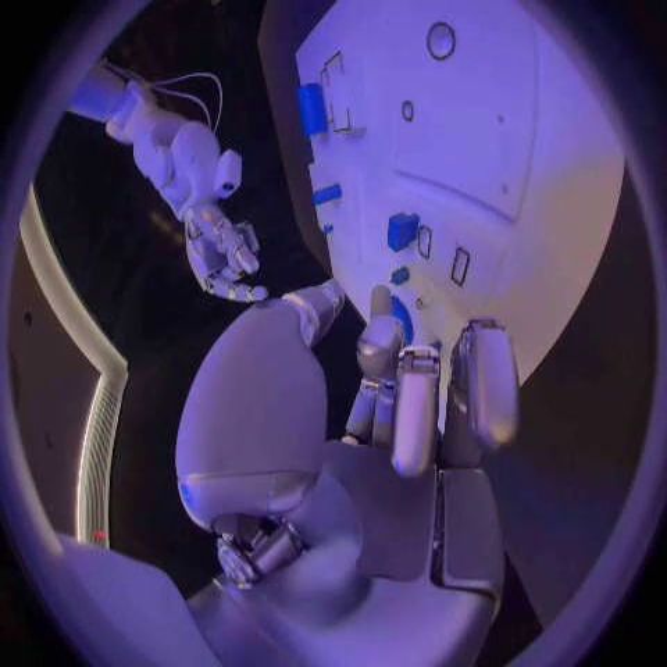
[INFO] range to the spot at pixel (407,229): 13.9 centimetres
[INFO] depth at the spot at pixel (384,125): 12.6 centimetres
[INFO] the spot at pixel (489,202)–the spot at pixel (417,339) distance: 15.4 centimetres
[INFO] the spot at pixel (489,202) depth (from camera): 7.8 centimetres
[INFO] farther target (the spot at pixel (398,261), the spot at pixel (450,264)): the spot at pixel (398,261)
